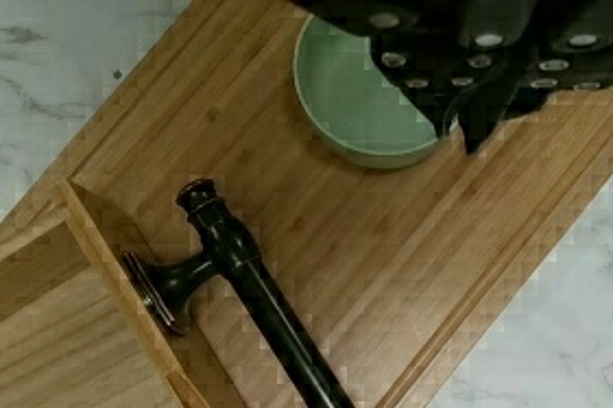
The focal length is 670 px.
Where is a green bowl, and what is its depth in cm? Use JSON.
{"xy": [374, 127], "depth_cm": 45.2}
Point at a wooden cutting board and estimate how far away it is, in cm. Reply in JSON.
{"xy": [406, 249], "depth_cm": 44.3}
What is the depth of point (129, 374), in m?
0.428
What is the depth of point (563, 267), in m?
0.457
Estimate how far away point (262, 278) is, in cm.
38.1
